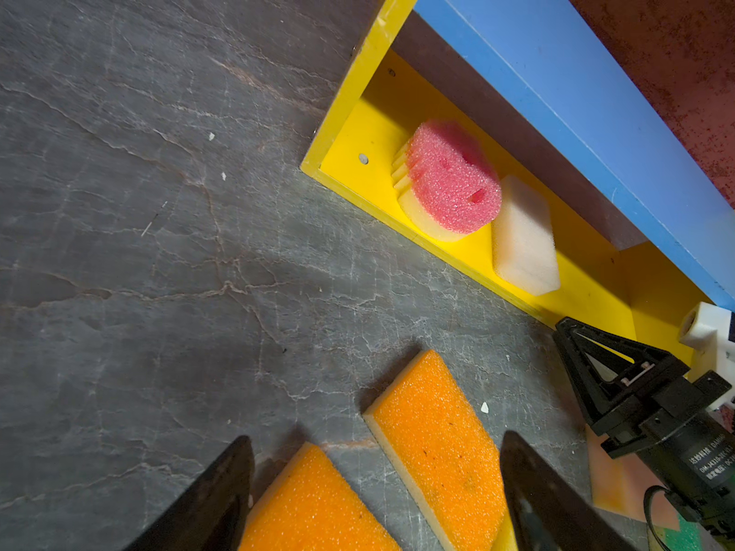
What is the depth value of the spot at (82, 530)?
approx. 13.4 centimetres
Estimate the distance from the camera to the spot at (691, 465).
approx. 19.9 centimetres
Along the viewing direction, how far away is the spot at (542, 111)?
approx. 16.5 centimetres
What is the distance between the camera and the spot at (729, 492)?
approx. 18.8 centimetres
